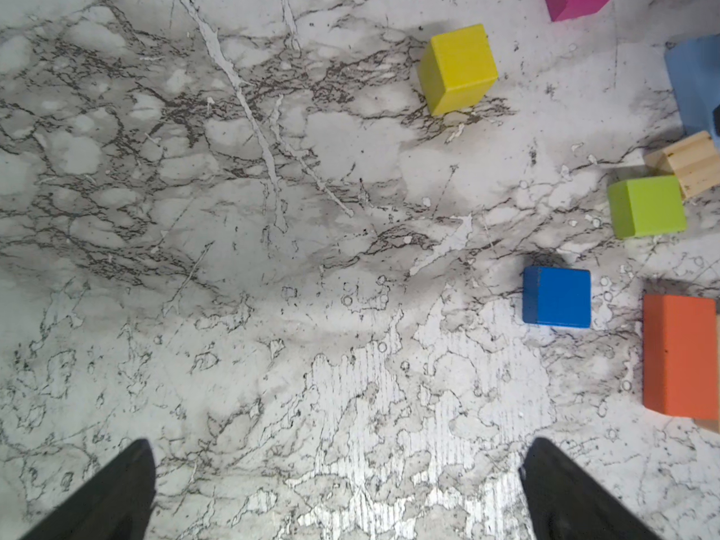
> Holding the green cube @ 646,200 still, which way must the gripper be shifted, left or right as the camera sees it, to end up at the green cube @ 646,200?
right
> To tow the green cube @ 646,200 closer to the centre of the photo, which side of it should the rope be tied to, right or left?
left
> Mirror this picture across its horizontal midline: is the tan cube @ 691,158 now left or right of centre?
right
